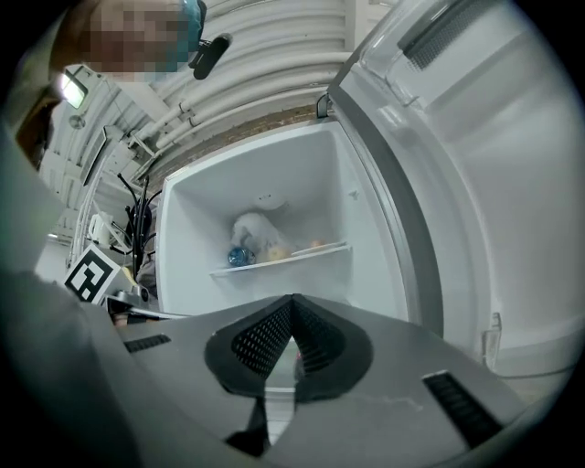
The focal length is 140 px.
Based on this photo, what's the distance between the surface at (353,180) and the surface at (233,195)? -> It's about 32.6 cm.
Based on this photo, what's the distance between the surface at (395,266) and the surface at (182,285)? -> It's about 41.9 cm.
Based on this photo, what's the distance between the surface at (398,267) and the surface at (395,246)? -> It's about 3.0 cm.
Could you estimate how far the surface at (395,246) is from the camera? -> 14.7 cm from the camera.
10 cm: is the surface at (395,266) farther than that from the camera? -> Yes
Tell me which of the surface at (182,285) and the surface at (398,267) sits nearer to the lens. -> The surface at (398,267) is closer.
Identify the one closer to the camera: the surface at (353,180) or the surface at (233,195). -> The surface at (353,180) is closer to the camera.
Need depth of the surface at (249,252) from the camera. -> 47.7 cm or so.
